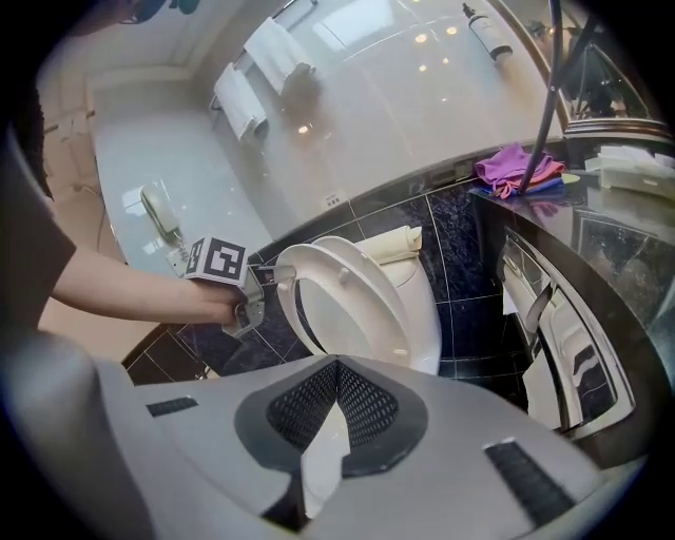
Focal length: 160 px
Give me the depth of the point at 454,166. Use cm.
31.4
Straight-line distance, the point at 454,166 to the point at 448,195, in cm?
8.2
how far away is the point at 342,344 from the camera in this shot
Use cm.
52.2
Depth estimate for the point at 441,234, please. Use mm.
432
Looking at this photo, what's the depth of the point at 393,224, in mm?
481
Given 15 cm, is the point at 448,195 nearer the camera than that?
no
